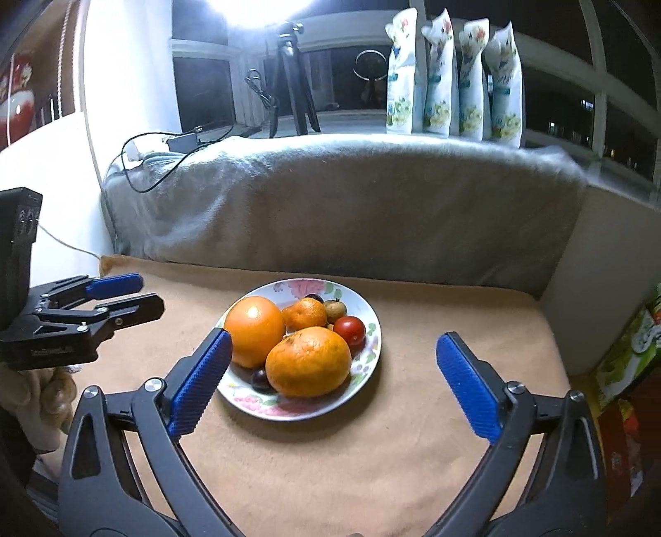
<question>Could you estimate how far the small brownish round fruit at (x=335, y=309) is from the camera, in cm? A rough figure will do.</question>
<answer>about 26 cm</answer>
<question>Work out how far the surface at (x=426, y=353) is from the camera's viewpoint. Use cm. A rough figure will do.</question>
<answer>about 24 cm</answer>
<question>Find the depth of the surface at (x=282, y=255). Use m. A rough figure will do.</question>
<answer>about 0.33 m</answer>
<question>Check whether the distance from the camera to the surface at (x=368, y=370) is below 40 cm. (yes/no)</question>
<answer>yes</answer>
